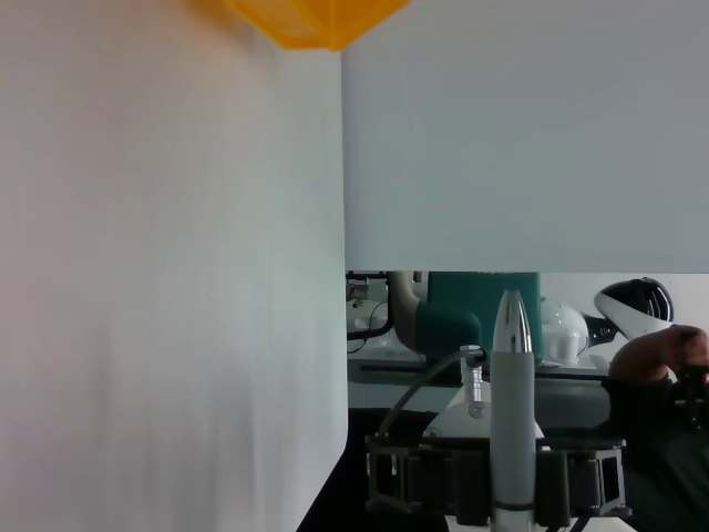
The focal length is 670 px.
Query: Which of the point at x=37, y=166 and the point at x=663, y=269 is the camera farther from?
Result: The point at x=663, y=269.
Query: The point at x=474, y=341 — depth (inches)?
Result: 53.5 in.
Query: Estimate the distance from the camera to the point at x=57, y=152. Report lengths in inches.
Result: 10.3 in.
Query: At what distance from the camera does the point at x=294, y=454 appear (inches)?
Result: 22.3 in.
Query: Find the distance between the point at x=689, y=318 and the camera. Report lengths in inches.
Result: 90.7 in.
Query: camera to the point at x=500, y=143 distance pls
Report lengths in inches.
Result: 29.2 in.
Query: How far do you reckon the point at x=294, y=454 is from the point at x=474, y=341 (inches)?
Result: 33.4 in.
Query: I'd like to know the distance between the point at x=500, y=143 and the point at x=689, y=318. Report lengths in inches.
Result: 73.8 in.
